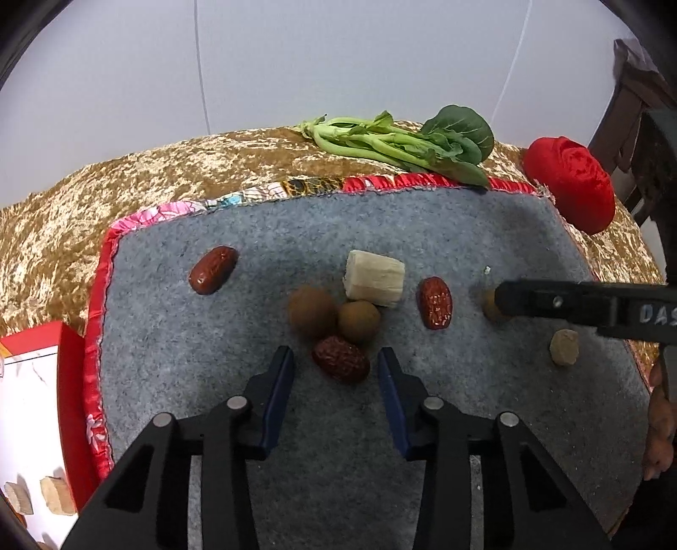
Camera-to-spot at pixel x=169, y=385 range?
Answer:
9.0 cm.
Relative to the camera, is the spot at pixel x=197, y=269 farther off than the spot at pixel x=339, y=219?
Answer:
no
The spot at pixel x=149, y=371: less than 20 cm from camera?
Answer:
yes
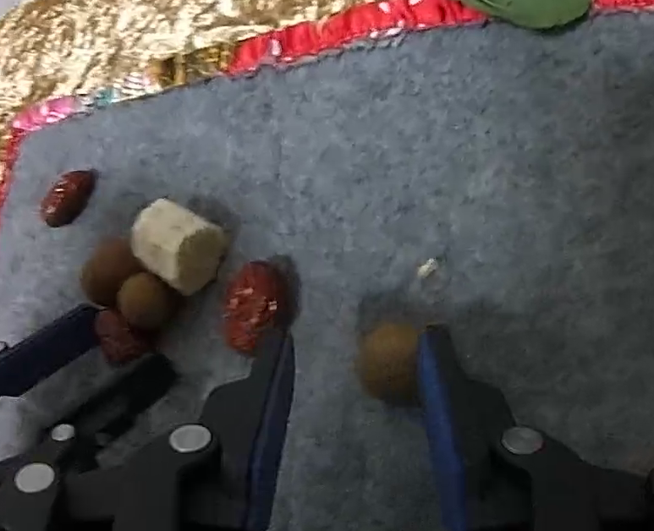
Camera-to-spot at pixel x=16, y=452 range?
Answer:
19.1 cm.
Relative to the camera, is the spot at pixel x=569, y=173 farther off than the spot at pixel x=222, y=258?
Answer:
no
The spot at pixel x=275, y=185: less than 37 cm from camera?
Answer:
yes
